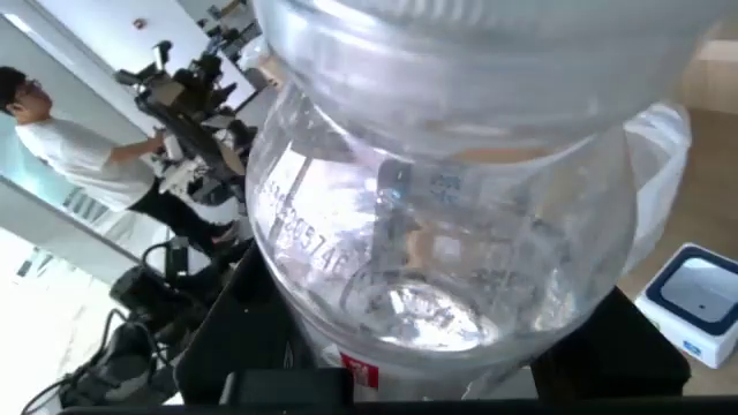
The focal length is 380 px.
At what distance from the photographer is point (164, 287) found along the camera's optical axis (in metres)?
0.552

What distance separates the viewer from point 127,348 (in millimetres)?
528

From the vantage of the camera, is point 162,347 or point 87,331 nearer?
point 162,347

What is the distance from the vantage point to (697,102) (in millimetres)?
607

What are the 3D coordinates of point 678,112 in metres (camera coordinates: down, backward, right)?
(-0.133, -0.523, 0.444)

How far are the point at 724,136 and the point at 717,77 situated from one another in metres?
0.104

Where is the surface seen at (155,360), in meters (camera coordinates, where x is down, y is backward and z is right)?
(0.229, -0.548, -0.312)

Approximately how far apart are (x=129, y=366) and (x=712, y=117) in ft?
3.278

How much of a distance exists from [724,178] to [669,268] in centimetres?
21.0

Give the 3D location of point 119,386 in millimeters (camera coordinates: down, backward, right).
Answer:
(261, -532, -355)

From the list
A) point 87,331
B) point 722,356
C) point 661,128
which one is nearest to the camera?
point 722,356

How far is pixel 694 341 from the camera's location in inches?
16.61

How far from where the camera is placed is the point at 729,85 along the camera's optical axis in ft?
1.788

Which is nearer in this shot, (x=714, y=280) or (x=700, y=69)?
(x=714, y=280)

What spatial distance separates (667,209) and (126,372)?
0.782m

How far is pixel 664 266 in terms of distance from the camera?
52.2 cm

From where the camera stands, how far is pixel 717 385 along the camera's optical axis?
0.418 m

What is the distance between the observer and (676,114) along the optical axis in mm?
523

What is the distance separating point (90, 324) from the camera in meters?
2.608

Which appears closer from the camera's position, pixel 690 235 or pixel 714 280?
pixel 714 280

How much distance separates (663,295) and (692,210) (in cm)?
18.6

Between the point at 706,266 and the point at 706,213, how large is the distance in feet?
0.455

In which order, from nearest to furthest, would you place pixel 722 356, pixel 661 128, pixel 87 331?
pixel 722 356
pixel 661 128
pixel 87 331
